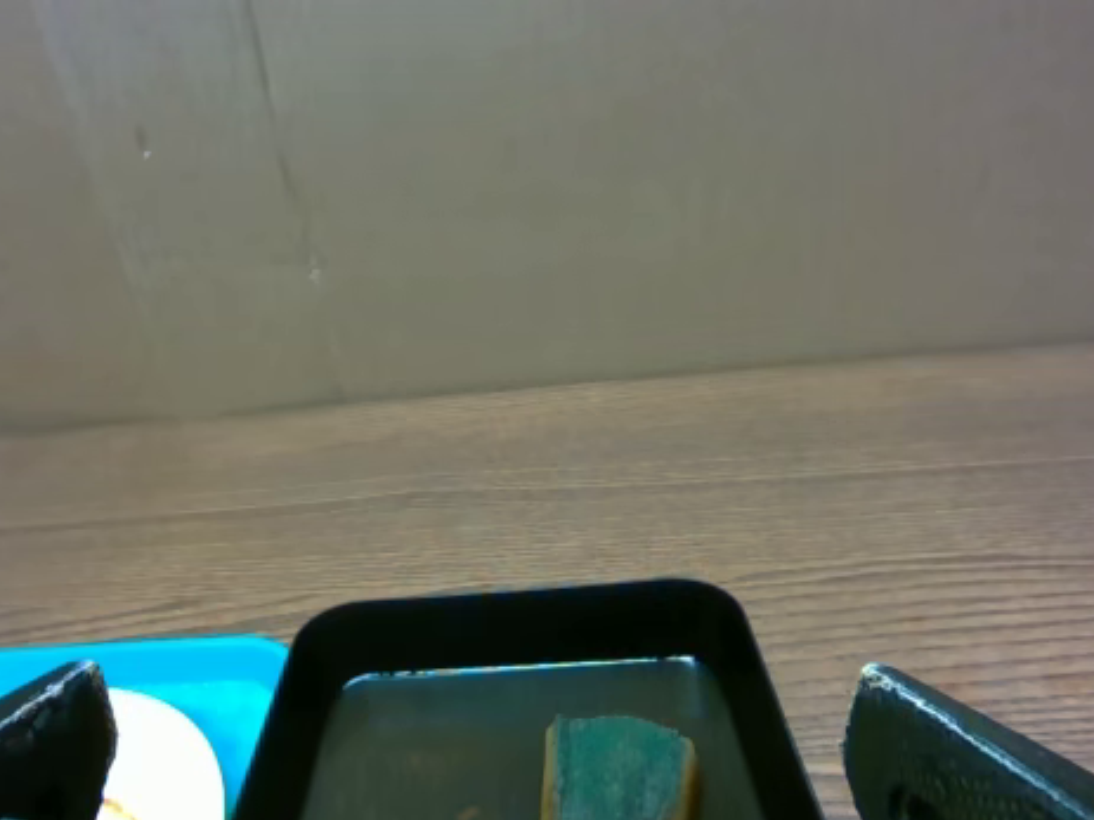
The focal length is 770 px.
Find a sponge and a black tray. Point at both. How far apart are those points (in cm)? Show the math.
Sponge: at (620, 764), depth ≈ 26.2 cm
Black tray: at (426, 686), depth ≈ 34.3 cm
Offset across the image ≈ 7.2 cm
Depth offset = 34.3 - 26.2 = 8.1 cm
Straight-line distance = √(offset across the image² + depth offset²) = √(7.2² + 8.1²) = 10.8 cm
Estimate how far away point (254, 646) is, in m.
0.362
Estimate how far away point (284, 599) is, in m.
0.420
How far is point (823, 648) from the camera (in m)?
0.338
